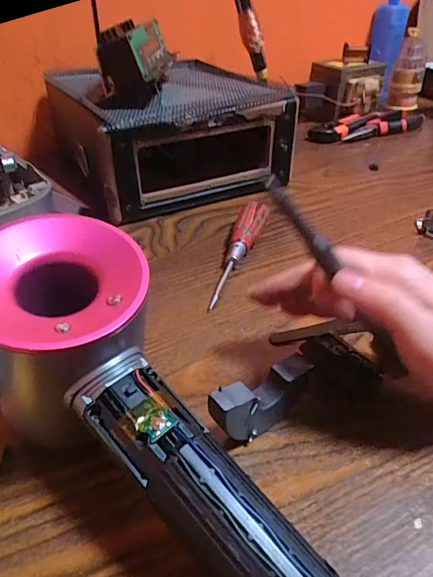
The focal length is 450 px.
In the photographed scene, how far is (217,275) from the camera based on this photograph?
0.369 metres

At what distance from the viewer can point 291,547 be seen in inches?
6.06

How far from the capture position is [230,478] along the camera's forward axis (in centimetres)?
16.7

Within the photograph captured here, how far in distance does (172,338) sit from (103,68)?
261 millimetres

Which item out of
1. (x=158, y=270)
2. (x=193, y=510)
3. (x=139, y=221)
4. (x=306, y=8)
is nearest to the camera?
(x=193, y=510)

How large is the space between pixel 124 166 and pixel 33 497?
0.282m

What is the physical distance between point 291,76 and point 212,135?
3.505ft

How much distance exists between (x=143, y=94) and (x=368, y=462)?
35.2cm

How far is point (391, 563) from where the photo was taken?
194mm

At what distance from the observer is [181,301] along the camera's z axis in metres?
0.341

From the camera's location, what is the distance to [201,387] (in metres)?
0.274

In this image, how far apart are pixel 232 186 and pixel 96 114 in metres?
0.152

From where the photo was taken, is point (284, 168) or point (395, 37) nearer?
point (284, 168)

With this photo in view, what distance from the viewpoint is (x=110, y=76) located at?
1.330 feet

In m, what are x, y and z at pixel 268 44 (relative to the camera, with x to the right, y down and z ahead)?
(0.144, -0.670, 1.235)

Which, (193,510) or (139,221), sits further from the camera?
(139,221)

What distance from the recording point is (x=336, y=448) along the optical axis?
23.8 centimetres

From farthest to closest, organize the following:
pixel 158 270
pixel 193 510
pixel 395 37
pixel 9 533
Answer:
pixel 395 37
pixel 158 270
pixel 9 533
pixel 193 510

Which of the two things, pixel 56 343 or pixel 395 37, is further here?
pixel 395 37

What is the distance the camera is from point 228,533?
0.154 meters

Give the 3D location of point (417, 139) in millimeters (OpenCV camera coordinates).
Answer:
(282, -209, 630)

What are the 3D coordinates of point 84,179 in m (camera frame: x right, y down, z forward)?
(-0.132, -0.108, 0.448)

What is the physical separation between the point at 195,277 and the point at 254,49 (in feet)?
1.367
